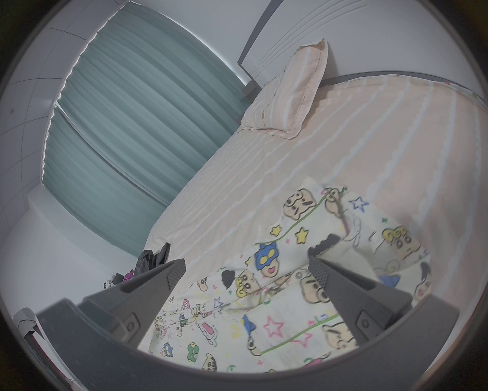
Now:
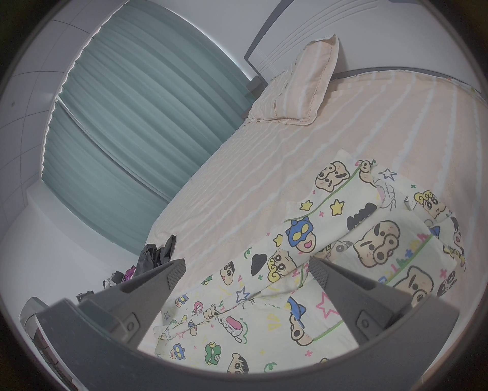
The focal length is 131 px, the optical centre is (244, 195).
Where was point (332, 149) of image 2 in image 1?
[309, 169]
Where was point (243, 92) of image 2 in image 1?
[238, 97]
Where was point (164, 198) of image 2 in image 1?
[162, 202]
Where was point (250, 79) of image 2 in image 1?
[245, 84]
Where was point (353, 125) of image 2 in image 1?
[334, 141]
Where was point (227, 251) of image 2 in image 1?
[209, 264]
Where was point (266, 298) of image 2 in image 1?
[229, 312]
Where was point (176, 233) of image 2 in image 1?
[170, 240]
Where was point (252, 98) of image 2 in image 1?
[247, 103]
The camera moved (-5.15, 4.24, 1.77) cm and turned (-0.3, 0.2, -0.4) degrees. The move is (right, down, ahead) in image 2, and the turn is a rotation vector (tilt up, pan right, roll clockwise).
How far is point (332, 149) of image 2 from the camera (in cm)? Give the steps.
In image 1: (309, 169)
Lens distortion: too large to triangulate
Depth ≈ 24.0 cm
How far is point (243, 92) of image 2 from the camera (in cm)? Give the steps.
In image 1: (238, 97)
Lens distortion: too large to triangulate
Depth ≈ 125.1 cm
